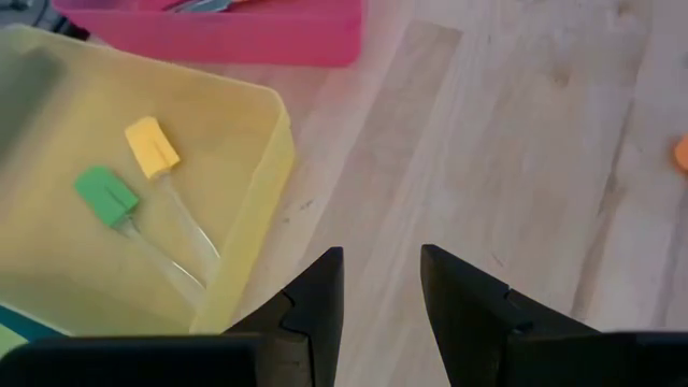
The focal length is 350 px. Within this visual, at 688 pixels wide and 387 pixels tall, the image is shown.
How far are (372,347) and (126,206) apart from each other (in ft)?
0.75

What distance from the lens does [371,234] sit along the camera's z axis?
0.27 meters

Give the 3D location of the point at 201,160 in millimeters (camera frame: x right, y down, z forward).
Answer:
(-125, -31, 300)

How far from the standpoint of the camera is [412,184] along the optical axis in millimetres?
272

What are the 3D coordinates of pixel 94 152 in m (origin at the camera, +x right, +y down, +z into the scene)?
(-0.231, -0.041, 0.315)

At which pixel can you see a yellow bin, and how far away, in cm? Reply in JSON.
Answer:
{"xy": [269, 161], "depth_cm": 24.7}

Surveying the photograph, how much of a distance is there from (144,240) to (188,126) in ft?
0.34

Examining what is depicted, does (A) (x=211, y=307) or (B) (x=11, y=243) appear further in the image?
(B) (x=11, y=243)

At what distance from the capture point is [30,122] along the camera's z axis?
1.036 ft

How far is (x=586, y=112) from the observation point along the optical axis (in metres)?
0.27

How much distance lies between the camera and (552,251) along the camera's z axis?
0.25 m

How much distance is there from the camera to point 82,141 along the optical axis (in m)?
0.32

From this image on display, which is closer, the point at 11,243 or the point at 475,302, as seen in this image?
the point at 475,302

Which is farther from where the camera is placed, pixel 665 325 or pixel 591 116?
pixel 591 116

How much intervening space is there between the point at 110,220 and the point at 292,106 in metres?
0.18

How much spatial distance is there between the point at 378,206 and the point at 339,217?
3.2 cm

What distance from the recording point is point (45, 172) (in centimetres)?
31.2

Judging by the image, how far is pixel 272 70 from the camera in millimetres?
316
